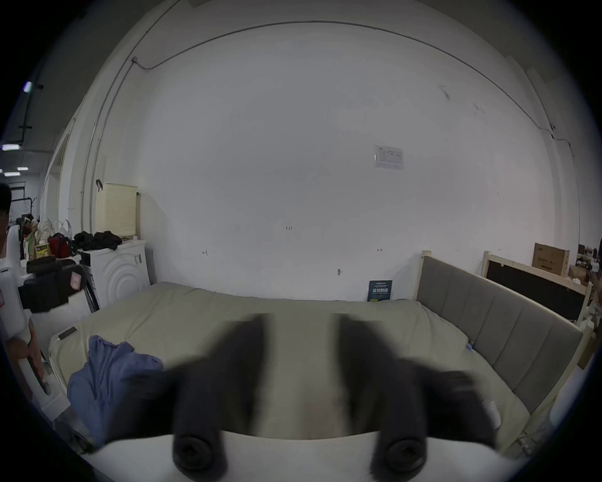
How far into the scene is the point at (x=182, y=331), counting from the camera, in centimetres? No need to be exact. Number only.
64
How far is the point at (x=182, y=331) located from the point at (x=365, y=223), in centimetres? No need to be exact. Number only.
120
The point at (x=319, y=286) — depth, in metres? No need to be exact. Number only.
1.17
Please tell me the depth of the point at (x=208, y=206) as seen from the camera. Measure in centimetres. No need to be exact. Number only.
116
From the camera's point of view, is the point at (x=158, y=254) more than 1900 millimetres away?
nope
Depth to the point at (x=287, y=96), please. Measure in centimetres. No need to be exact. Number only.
102
